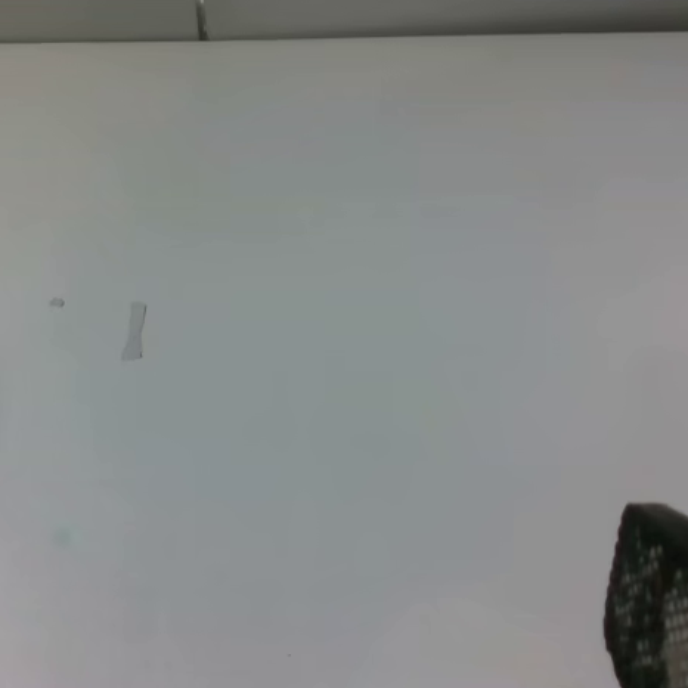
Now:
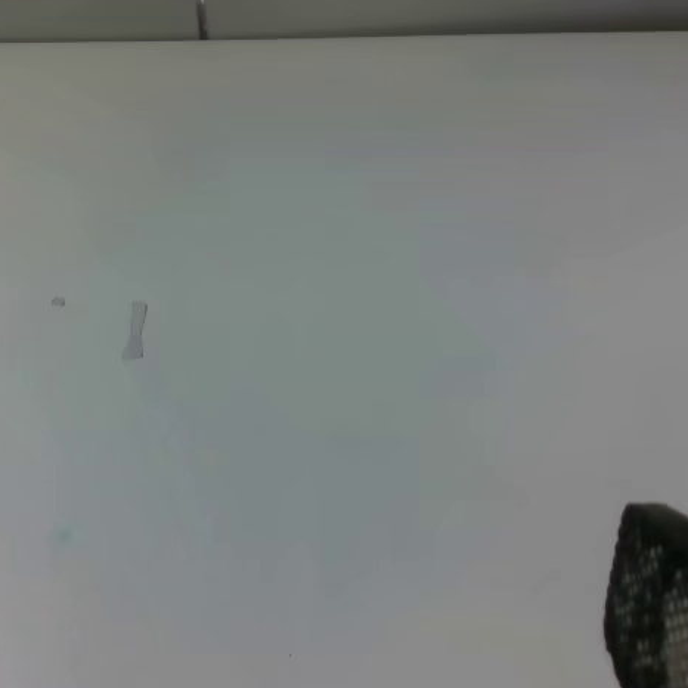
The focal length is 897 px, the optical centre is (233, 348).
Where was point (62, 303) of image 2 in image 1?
[62, 304]
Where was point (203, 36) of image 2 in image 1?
[202, 36]
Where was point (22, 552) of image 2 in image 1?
[21, 554]
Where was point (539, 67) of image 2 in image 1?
[540, 67]
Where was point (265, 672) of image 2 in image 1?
[263, 674]
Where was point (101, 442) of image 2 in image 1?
[100, 443]
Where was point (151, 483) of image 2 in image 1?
[150, 484]
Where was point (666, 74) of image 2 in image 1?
[667, 74]
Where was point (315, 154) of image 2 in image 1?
[315, 154]
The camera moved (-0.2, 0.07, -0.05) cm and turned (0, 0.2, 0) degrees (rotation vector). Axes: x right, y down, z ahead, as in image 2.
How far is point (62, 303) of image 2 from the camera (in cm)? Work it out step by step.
In image 1: (62, 304)
Lens distortion: small
Without the rotation = (62, 304) rotated by (0, -0.2, 0) degrees = (59, 304)
Disparity in x = 59 - 62 = -3 px, too small to triangulate
Estimated depth ≈ 51.7 cm
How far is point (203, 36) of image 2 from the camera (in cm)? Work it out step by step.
In image 1: (202, 36)
Lens distortion: small
Without the rotation = (202, 36) rotated by (0, -0.2, 0) degrees = (199, 36)
Disparity in x = 199 - 203 = -4 px, too small to triangulate
Estimated depth ≈ 68.9 cm
